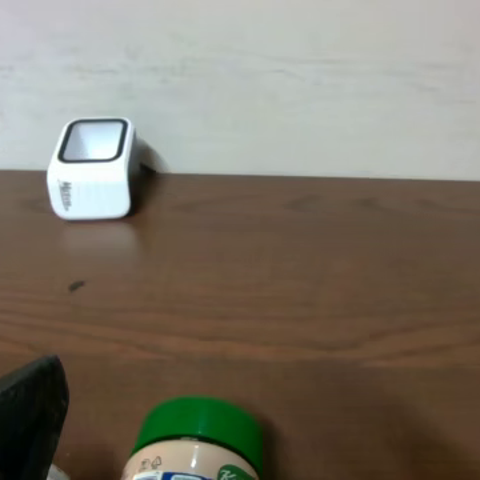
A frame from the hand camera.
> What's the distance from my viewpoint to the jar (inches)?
7.6 in
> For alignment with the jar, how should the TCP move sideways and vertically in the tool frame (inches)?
1.4 in to the left and 3.7 in down
